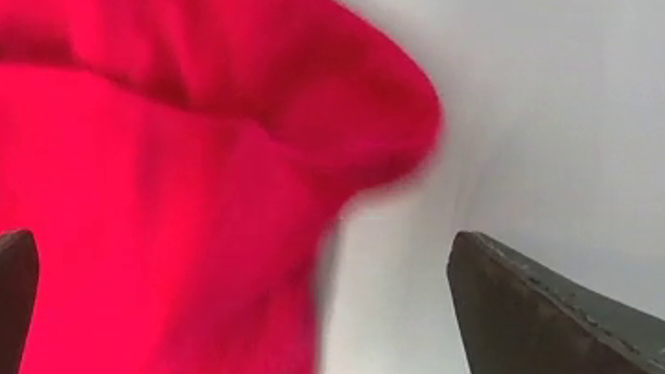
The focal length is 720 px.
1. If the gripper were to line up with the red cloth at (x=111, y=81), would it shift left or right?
left
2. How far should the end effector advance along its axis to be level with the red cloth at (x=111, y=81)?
approximately 5.3 centimetres
